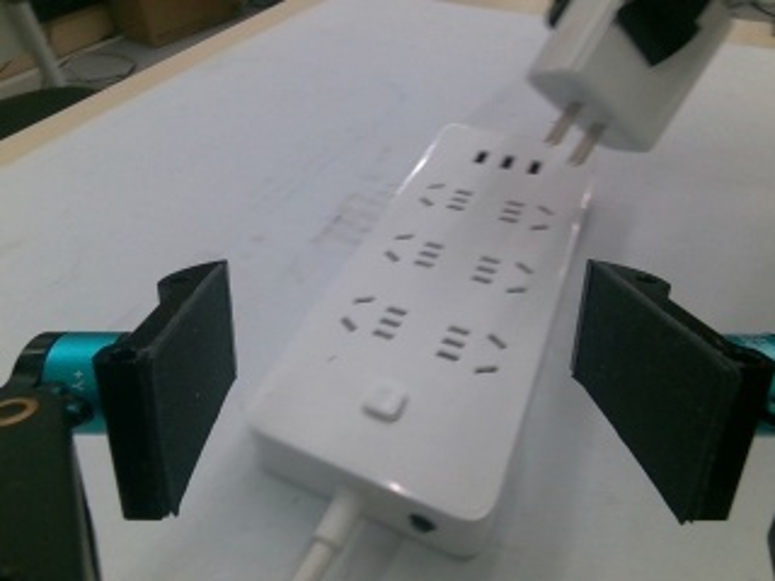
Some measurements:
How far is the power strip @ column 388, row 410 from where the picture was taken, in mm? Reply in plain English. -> In this image, the depth of the power strip @ column 388, row 410 is roughly 173 mm.
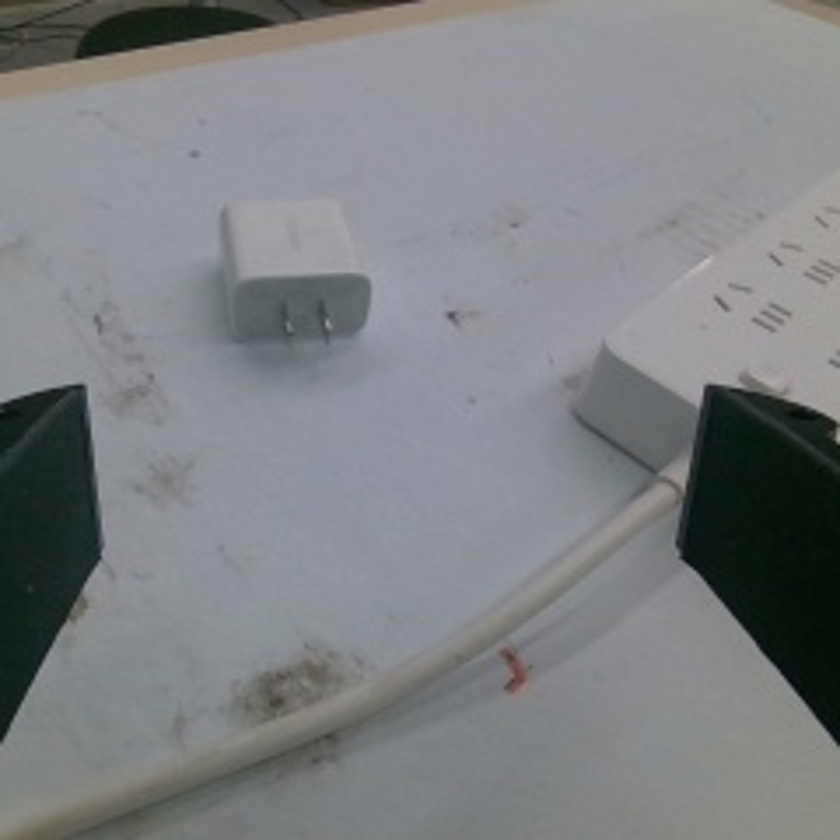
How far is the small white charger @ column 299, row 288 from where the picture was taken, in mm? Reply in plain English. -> In this image, the depth of the small white charger @ column 299, row 288 is roughly 249 mm.
